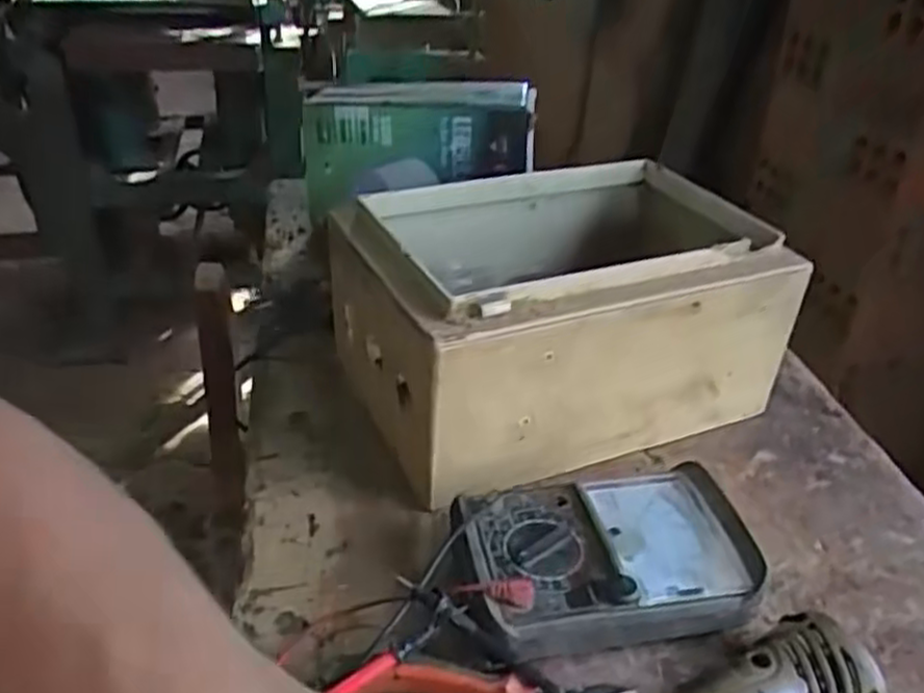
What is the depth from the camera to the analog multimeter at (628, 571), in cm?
48.1
